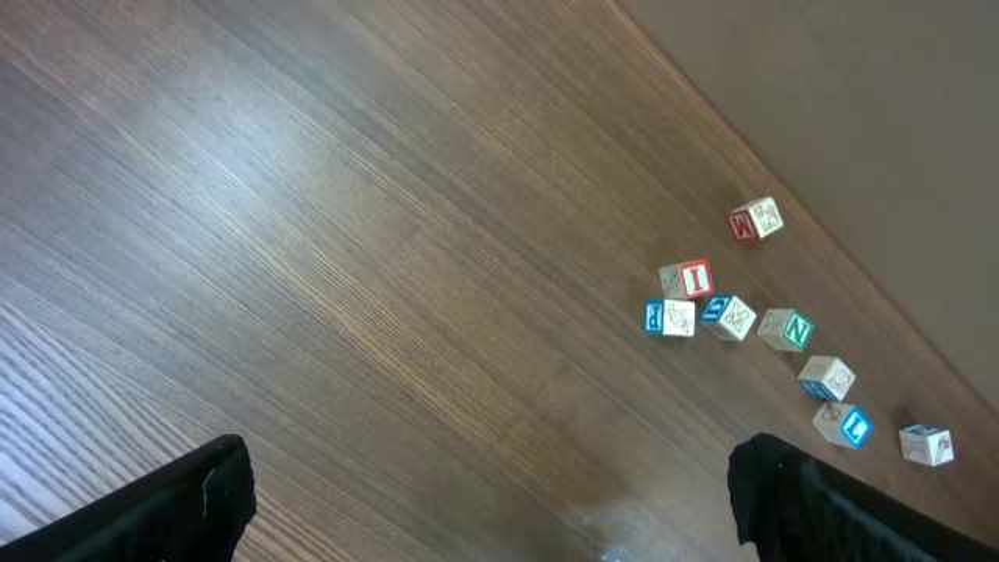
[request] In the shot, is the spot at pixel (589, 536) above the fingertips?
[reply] no
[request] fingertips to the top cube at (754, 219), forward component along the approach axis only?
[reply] 368 mm
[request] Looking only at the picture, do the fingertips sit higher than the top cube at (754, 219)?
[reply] no
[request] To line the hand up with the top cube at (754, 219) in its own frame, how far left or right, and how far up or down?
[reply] 230 mm right; 78 mm down
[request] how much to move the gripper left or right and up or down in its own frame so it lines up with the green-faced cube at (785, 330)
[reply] 260 mm right; 170 mm down
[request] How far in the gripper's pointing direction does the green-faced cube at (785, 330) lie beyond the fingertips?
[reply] 325 mm
